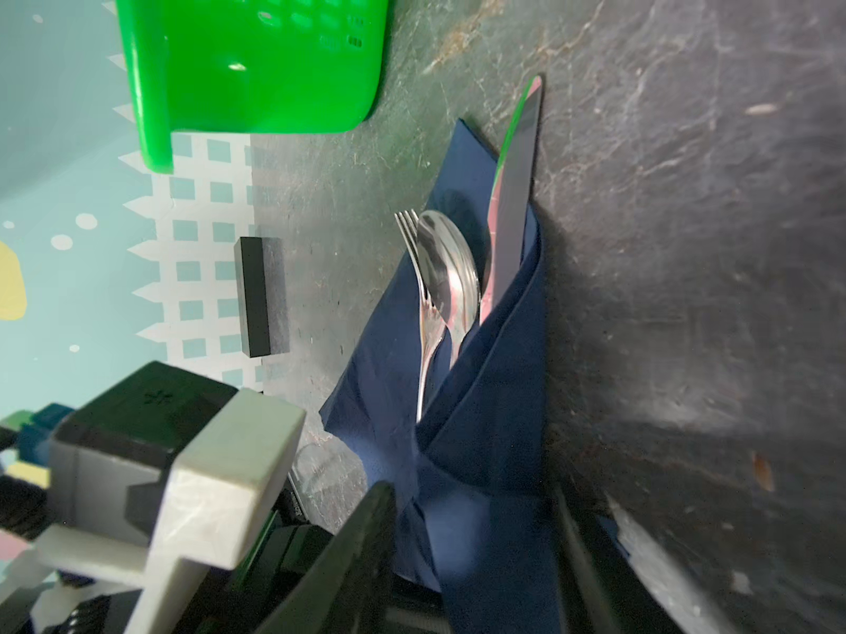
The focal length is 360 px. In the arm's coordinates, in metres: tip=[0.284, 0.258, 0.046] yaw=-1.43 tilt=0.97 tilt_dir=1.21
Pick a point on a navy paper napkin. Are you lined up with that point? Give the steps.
Navy paper napkin: pixel (462, 463)
Going straight down, the gripper lands at: (515, 483)
Error right in the image ≈ -0.008 m
Error up in the image ≈ 0.006 m
Image right, in the arm's axes = (cos(yaw), sin(yaw)) = (cos(-1.43), sin(-1.43)) = (0.140, -0.990)
Image up, in the arm's axes = (-sin(yaw), cos(yaw)) = (0.990, 0.140)
Move = error right * image right + error up * image up = -0.008 * (0.140, -0.990) + 0.006 * (0.990, 0.140) = (0.005, 0.009) m
Goal = tip + move = (0.284, 0.258) + (0.005, 0.009) = (0.289, 0.267) m
Distance to move = sqrt(0.005^2 + 0.009^2) = 0.010 m
Lined up (within 0.02 m)? 0.010 < 0.02, so yes
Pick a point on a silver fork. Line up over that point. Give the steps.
Silver fork: pixel (430, 320)
Going straight down, the gripper lands at: (515, 483)
Error right in the image ≈ -0.065 m
Error up in the image ≈ 0.040 m
Image right, in the arm's axes = (cos(yaw), sin(yaw)) = (cos(-1.43), sin(-1.43)) = (0.140, -0.990)
Image up, in the arm's axes = (-sin(yaw), cos(yaw)) = (0.990, 0.140)
Move = error right * image right + error up * image up = -0.065 * (0.140, -0.990) + 0.040 * (0.990, 0.140) = (0.031, 0.070) m
Goal = tip + move = (0.284, 0.258) + (0.031, 0.070) = (0.315, 0.328) m
Distance to move = sqrt(0.031^2 + 0.070^2) = 0.077 m
Lined up to begin with (within 0.02 m)? 0.077 >= 0.02, so no
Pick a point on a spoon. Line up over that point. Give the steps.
Spoon: pixel (444, 254)
Going straight down, the gripper lands at: (515, 483)
Error right in the image ≈ -0.037 m
Error up in the image ≈ 0.065 m
Image right, in the arm's axes = (cos(yaw), sin(yaw)) = (cos(-1.43), sin(-1.43)) = (0.140, -0.990)
Image up, in the arm's axes = (-sin(yaw), cos(yaw)) = (0.990, 0.140)
Move = error right * image right + error up * image up = -0.037 * (0.140, -0.990) + 0.065 * (0.990, 0.140) = (0.059, 0.046) m
Goal = tip + move = (0.284, 0.258) + (0.059, 0.046) = (0.343, 0.304) m
Distance to move = sqrt(0.059^2 + 0.046^2) = 0.075 m
Lined up to begin with (within 0.02 m)? 0.075 >= 0.02, so no
